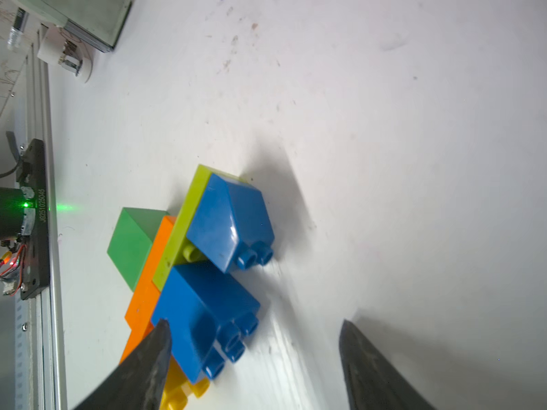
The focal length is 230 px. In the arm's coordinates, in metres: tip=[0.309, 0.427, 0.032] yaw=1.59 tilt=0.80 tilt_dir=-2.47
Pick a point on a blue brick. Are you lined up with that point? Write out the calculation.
Blue brick: at (204, 308)
Spot straight below the gripper: (276, 318)
Gap right in the image ≈ -0.018 m
Gap up in the image ≈ 0.009 m
Image right, in the arm's axes = (cos(yaw), sin(yaw)) = (cos(1.59), sin(1.59)) = (-0.019, 1.000)
Image up, in the arm's axes = (-sin(yaw), cos(yaw)) = (-1.000, -0.019)
Move = gap right × image right + gap up × image up = -0.018 × (-0.019, 1.000) + 0.009 × (-1.000, -0.019) = (-0.009, -0.018) m
Goal = tip + move = (0.309, 0.427) + (-0.009, -0.018) = (0.300, 0.409) m
Distance to move = √((-0.009)² + (-0.018)²) = 0.02012 m
Lined up (within 0.02 m)? 0.02012 ≥ 0.02, so no
